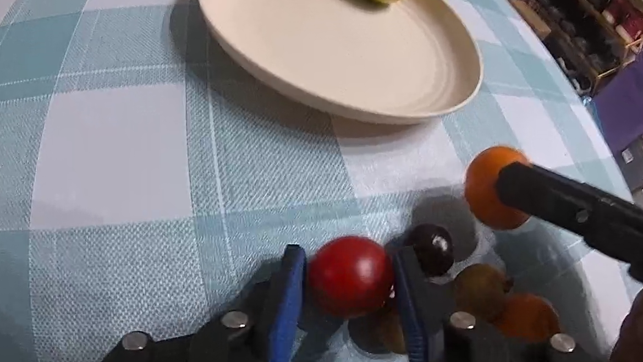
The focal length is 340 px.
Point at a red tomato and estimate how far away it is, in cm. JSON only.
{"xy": [350, 283], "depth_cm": 10.8}
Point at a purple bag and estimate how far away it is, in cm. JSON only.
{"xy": [633, 98], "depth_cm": 104.1}
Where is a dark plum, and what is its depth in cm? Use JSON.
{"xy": [433, 250], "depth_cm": 13.5}
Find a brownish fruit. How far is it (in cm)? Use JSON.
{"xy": [479, 291], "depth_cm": 12.9}
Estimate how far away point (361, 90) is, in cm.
19.3
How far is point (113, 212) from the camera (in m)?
0.112
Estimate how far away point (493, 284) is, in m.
0.131
